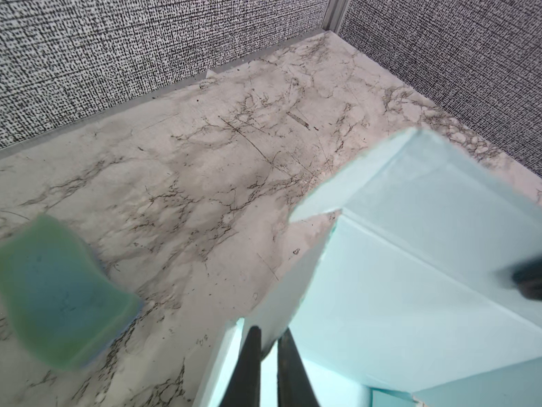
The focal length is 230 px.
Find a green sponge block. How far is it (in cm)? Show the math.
Pixel: (69, 311)
Edges: (7, 241), (105, 347)
Size in the image = sqrt((105 - 7)^2 + (347 - 241)^2) = 144 px
Actual size: about 11.0 cm
Distance = focal length * actual size / size in the image = 230 * 11.0 / 144 = 17.6 cm
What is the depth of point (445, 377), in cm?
15.9
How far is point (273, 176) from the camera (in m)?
0.303
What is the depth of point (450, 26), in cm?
45.1
